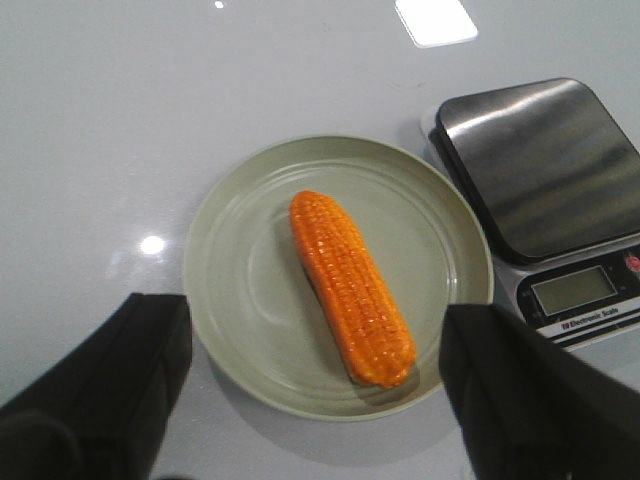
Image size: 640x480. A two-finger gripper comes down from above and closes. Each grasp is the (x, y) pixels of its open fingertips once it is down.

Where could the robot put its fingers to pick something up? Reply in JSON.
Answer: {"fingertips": [[299, 303], [385, 271]]}

